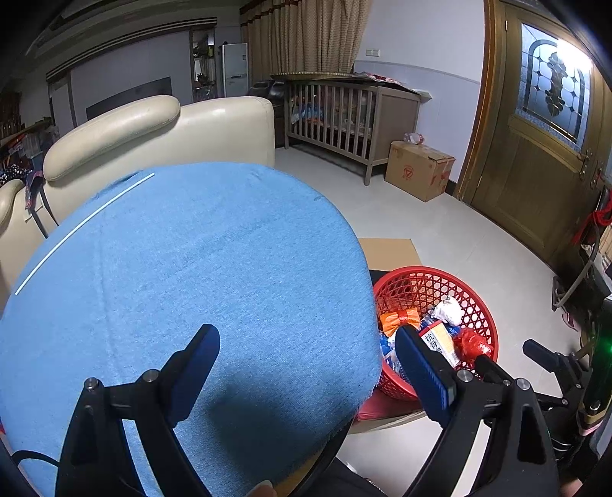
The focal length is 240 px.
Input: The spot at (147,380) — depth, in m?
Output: Around 0.062m.
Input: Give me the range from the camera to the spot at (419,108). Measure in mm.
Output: The spot at (419,108) sits about 1671mm away.
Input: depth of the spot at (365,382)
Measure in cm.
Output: 20.3cm.
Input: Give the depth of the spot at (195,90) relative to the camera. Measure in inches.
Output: Maybe 127.4in.
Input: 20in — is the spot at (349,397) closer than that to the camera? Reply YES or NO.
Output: YES
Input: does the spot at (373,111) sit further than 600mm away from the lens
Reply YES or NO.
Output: YES
